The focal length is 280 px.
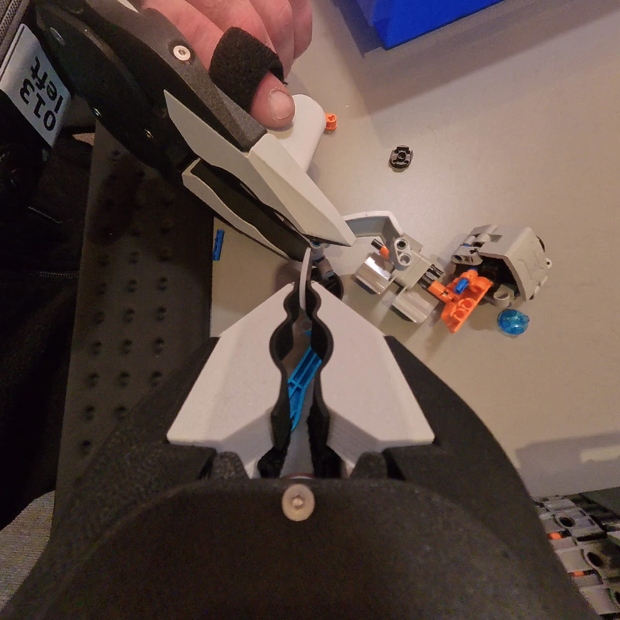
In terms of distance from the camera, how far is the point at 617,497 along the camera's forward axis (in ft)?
0.47

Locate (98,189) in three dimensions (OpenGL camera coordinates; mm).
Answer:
(-166, 94, -211)

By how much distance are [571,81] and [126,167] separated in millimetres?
335

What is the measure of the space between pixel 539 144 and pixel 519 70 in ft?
0.21

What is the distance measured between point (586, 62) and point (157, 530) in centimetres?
35.1

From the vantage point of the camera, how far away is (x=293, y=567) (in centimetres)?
4.2

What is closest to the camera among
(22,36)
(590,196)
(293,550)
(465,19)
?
(293,550)

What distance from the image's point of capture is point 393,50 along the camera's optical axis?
9.00 inches

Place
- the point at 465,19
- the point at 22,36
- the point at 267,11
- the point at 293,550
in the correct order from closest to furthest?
the point at 293,550, the point at 22,36, the point at 267,11, the point at 465,19

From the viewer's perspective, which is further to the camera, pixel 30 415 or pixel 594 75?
pixel 594 75

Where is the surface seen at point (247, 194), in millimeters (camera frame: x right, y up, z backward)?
(-38, 69, -166)

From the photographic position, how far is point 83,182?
0.804ft

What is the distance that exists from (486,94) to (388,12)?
0.300ft

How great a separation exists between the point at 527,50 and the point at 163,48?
10.45 inches

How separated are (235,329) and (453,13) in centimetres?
29.8

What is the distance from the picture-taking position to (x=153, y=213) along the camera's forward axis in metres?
0.20

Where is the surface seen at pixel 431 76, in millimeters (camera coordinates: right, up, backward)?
(93, 182, -220)

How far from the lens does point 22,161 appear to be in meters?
0.12

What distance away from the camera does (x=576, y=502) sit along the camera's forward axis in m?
0.15

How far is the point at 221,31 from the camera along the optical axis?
0.12 m

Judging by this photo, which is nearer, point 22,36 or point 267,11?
point 22,36

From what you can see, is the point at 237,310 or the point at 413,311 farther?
the point at 237,310

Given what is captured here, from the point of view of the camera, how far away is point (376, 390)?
3.01 inches
